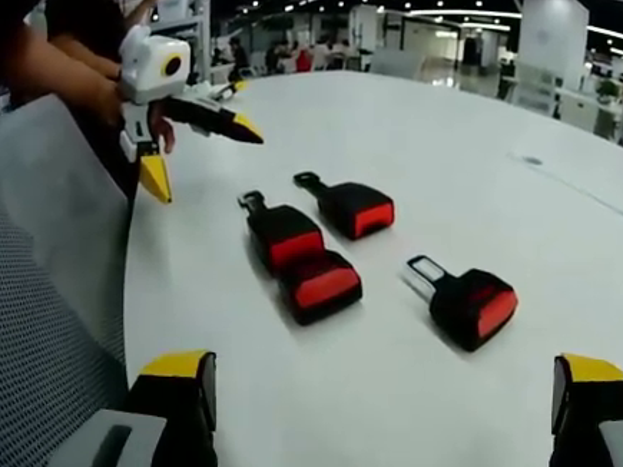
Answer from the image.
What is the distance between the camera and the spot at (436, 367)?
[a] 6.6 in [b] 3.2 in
[a] 6.6 in
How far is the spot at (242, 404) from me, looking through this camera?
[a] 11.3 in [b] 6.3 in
[b] 6.3 in
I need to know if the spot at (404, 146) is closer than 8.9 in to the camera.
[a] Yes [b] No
[b] No
